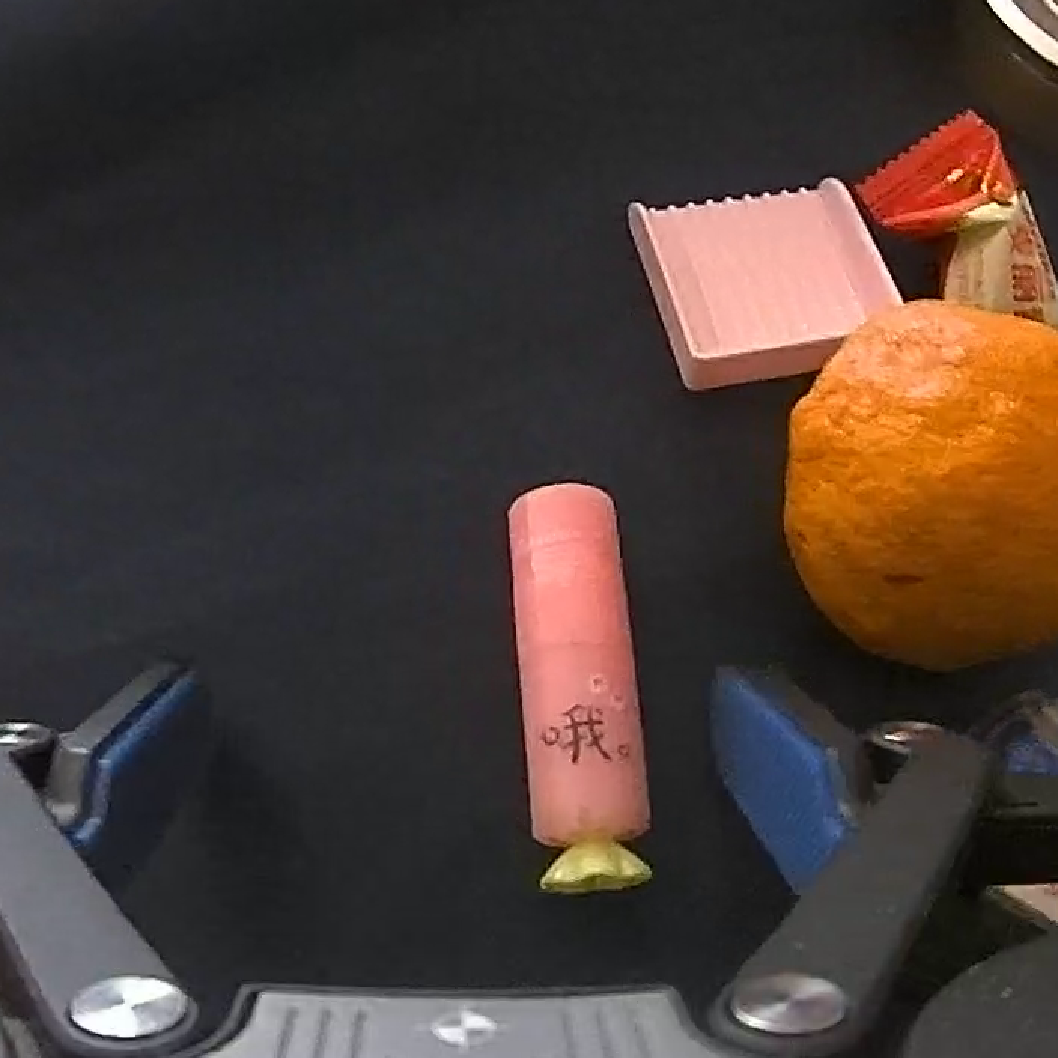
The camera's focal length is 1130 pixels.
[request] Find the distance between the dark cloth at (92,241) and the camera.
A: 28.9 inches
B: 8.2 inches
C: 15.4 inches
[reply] B
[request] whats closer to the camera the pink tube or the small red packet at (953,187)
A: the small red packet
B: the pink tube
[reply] B
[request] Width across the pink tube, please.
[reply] 0.6 inches
